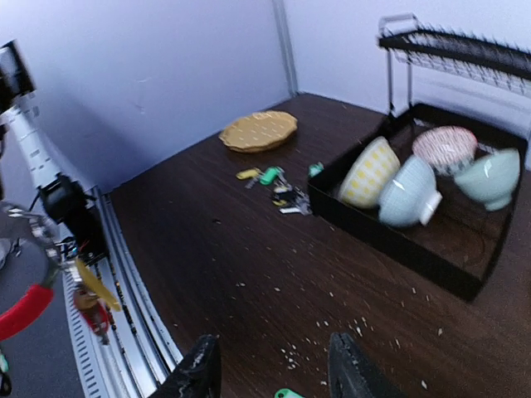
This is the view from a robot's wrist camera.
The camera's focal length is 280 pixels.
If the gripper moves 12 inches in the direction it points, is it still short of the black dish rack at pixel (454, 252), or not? no
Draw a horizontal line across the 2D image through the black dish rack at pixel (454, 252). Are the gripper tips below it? Yes.
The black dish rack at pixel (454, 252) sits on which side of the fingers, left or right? Right, judging by the image.
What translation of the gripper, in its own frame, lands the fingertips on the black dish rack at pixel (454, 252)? It's 10.0 inches right, 4.5 inches down and 8.2 inches forward in the gripper's frame.
